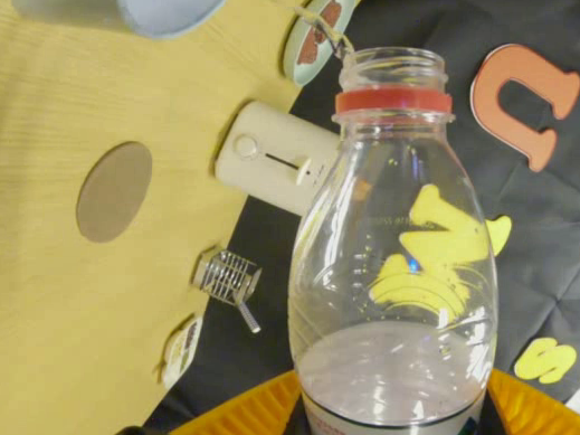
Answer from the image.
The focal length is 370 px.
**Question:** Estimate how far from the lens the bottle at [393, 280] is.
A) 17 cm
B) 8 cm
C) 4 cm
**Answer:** B

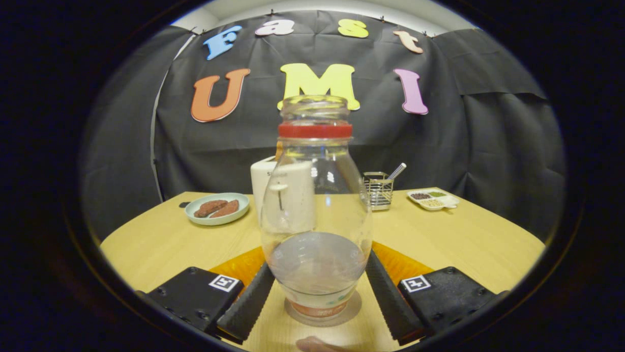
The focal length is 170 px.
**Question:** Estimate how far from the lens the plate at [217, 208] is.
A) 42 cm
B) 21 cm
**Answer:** A

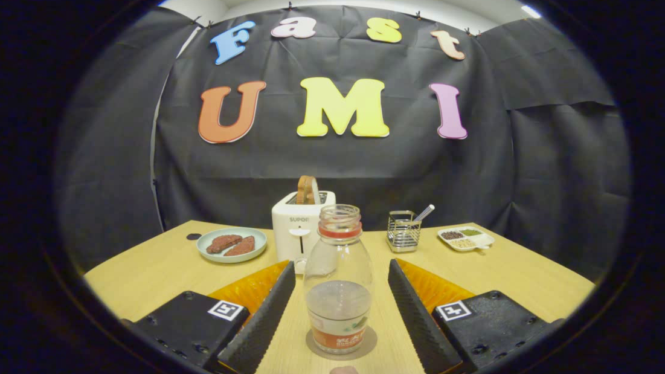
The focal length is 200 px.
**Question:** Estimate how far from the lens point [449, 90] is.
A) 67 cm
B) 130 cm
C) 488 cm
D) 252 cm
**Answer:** A

